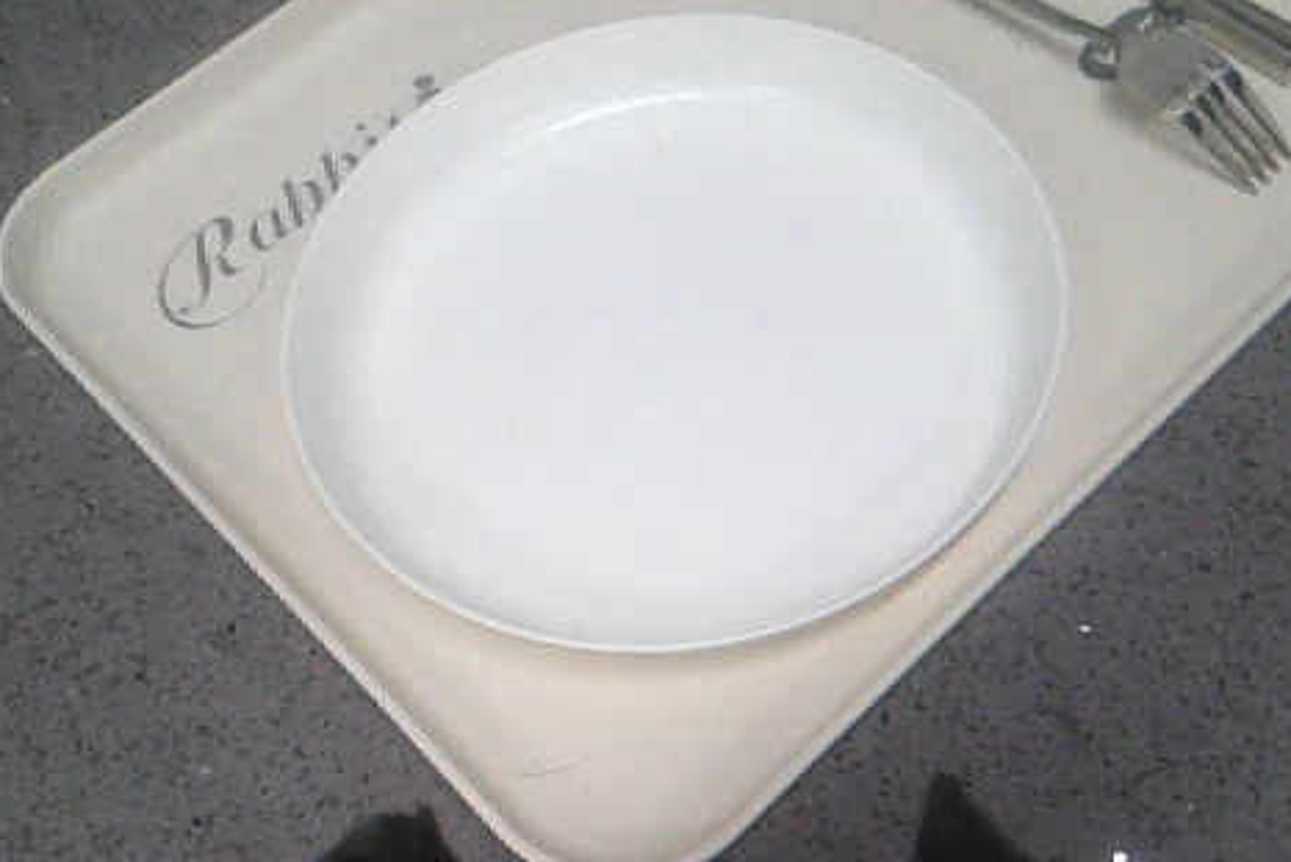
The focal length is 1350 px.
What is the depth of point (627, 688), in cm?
29.8
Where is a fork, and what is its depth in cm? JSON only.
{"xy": [1173, 78], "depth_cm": 35.2}
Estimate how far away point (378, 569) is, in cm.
31.8
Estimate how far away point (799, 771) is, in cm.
28.0
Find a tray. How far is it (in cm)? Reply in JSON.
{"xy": [619, 766], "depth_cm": 29.1}
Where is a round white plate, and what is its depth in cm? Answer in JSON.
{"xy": [674, 328], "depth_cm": 34.0}
